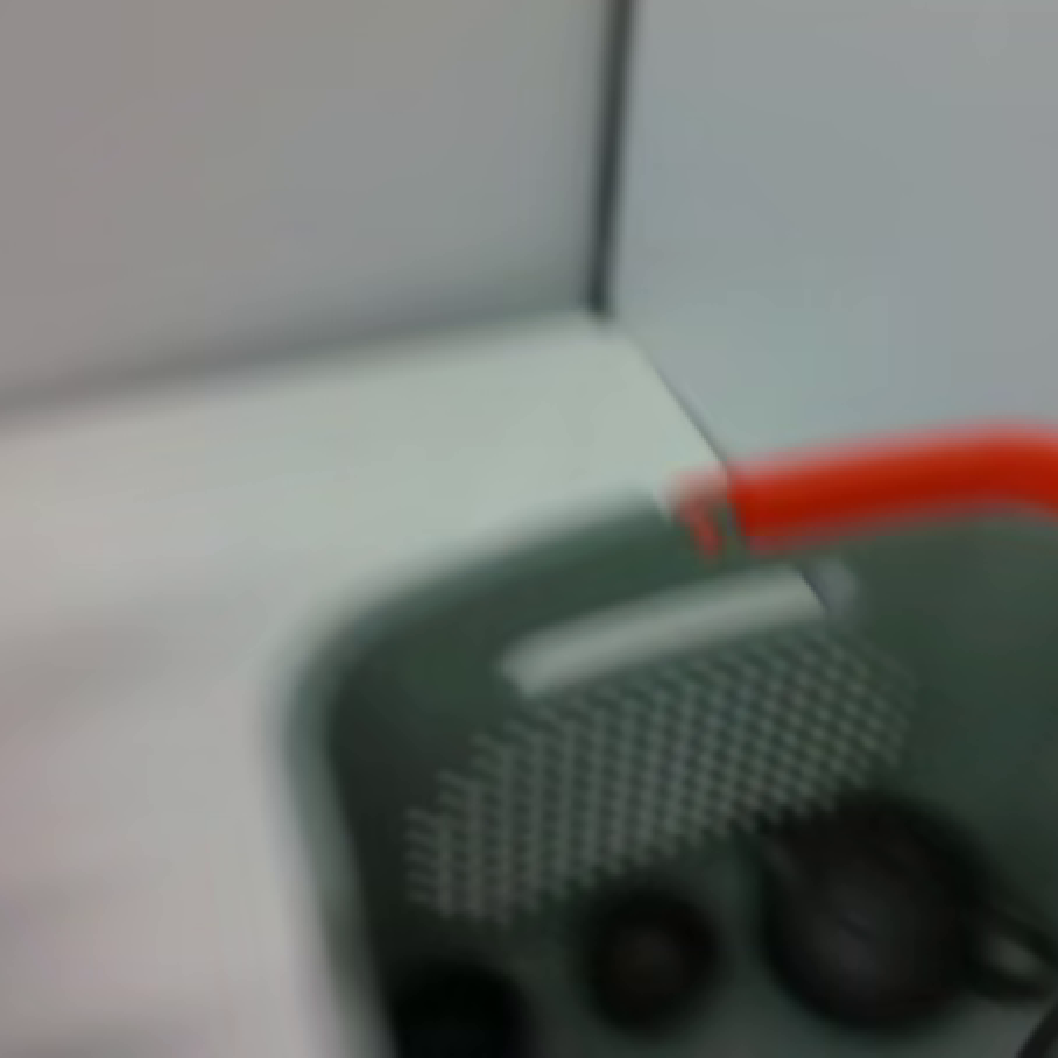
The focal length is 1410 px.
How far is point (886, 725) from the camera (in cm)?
49.1
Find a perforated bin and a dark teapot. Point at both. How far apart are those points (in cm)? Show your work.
Perforated bin: at (996, 628), depth: about 47.4 cm
Dark teapot: at (882, 917), depth: about 46.6 cm
Offset in the image plane: about 10.2 cm
Depth offset = 47.4 - 46.6 = 0.8 cm
Total distance = sqrt(offset in the image plane^2 + depth offset^2) = sqrt(10.2^2 + 0.8^2) = 10.2 cm
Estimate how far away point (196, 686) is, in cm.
57.0
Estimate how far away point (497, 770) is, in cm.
42.1
